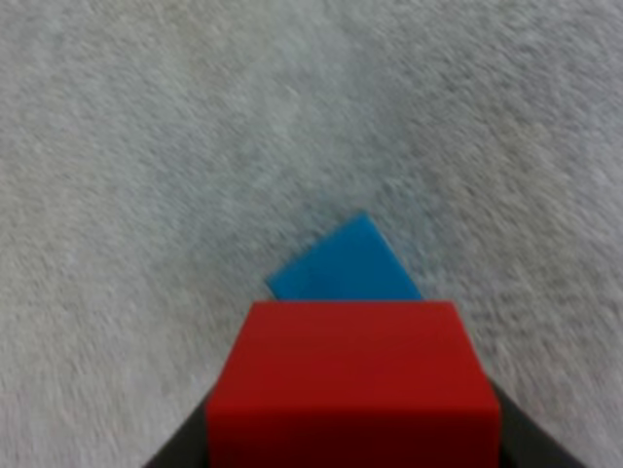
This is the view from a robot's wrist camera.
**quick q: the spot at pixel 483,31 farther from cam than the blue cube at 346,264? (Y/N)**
Y

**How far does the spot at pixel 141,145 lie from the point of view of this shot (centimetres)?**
22.6 centimetres

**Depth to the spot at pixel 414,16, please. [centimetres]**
22.2 centimetres

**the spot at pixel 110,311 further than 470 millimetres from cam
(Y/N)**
N

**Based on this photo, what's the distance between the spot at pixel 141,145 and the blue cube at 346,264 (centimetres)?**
9.4 centimetres

